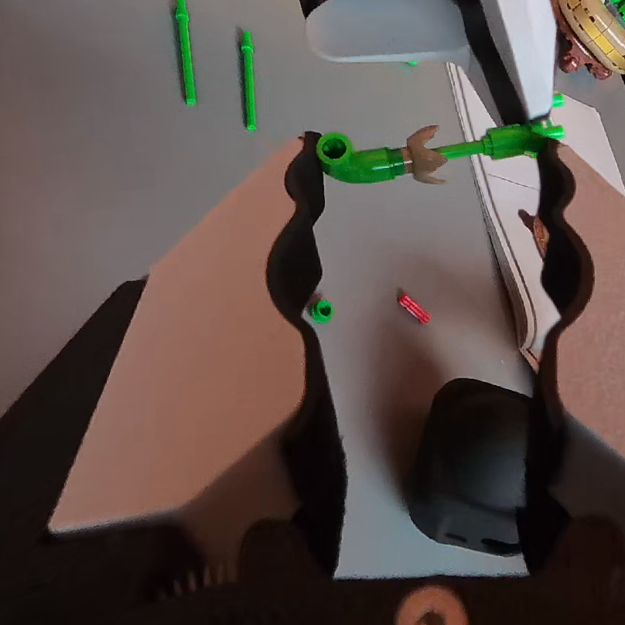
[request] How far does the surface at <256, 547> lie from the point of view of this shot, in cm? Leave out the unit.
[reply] 6.6
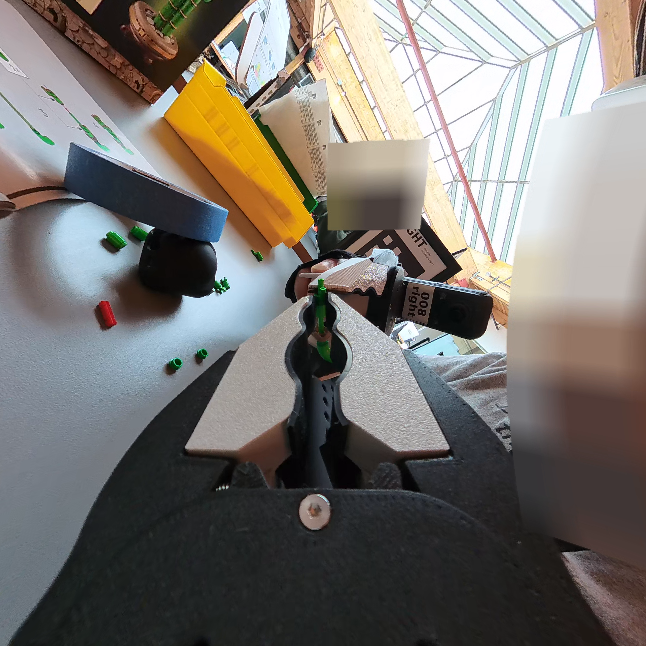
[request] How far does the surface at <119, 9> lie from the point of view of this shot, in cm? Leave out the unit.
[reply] 29.4
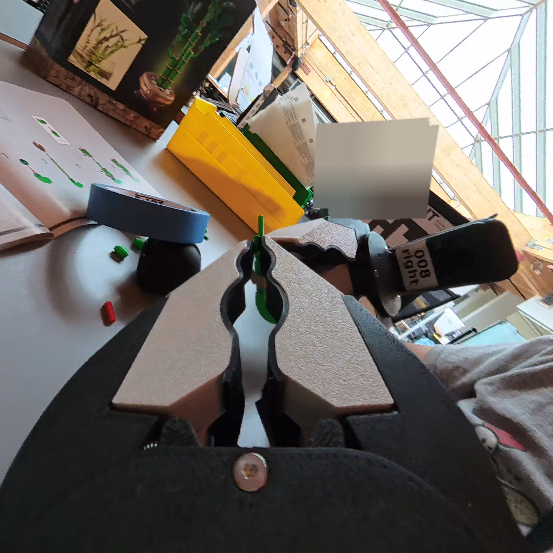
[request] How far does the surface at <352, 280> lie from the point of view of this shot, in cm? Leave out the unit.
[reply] 24.2
